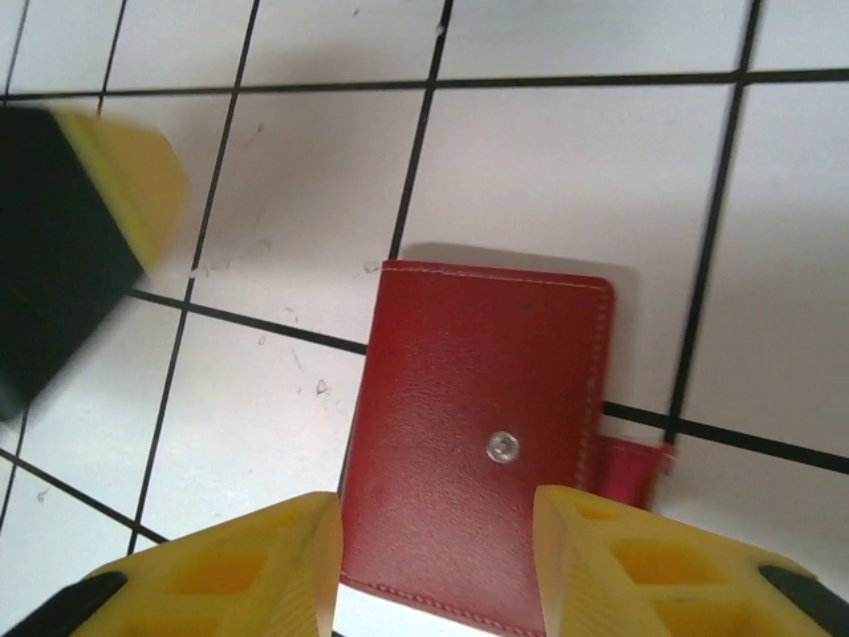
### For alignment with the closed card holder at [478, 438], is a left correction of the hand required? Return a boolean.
false

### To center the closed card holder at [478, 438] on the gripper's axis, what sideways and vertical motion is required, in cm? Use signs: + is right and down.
[1, 3]

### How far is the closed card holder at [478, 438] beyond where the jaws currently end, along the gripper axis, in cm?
5

